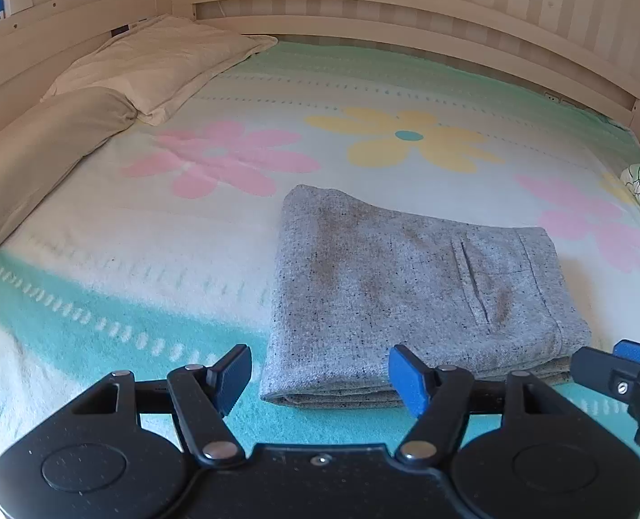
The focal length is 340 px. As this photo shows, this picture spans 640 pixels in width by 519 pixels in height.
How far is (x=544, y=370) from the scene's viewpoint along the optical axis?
0.258 metres

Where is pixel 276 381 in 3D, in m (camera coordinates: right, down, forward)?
(-0.031, 0.087, 0.234)

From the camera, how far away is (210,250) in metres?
0.370

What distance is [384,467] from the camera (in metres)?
0.056

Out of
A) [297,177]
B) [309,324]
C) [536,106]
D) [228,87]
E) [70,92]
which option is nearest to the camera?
[309,324]

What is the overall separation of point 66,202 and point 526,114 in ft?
3.646

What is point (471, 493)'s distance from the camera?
45mm

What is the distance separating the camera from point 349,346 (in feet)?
0.811

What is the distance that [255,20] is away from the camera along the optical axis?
3.363 ft

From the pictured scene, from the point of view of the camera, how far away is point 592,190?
544mm

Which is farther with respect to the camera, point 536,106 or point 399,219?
point 536,106

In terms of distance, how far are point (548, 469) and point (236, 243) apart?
365 millimetres

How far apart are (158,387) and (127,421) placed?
29mm

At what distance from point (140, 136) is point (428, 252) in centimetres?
56.4

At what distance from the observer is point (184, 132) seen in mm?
574

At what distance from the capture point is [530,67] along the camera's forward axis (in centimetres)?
93.3

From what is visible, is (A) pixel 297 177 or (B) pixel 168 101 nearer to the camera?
(A) pixel 297 177

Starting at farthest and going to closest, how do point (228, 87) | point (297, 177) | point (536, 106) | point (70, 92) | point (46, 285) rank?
point (536, 106), point (228, 87), point (70, 92), point (297, 177), point (46, 285)

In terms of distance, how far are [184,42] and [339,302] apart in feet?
3.297

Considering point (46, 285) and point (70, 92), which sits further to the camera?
point (70, 92)

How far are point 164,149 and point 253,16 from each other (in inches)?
33.87

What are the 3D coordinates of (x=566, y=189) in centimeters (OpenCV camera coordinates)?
(47.3, -14.0, 52.7)

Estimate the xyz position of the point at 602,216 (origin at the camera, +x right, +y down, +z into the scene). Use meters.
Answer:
(0.532, -0.088, 0.479)
